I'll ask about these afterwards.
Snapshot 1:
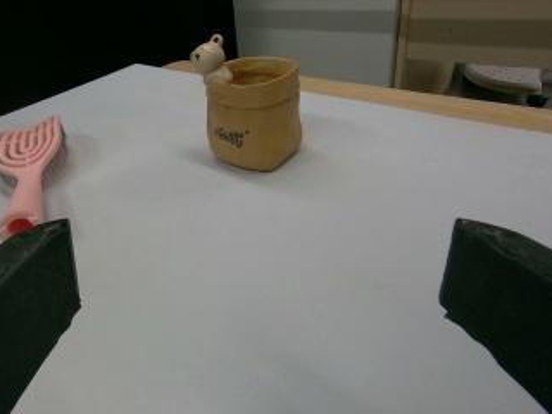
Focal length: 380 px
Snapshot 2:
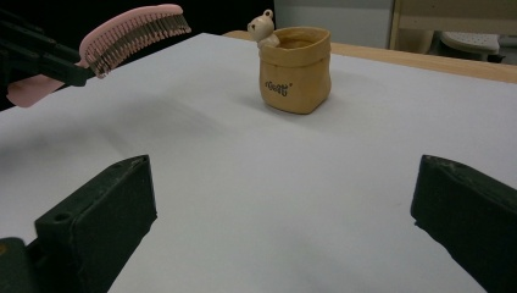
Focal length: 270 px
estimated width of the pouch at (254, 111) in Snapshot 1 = 8 centimeters
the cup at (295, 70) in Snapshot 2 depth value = 27 centimeters
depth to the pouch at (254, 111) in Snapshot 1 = 29 centimeters
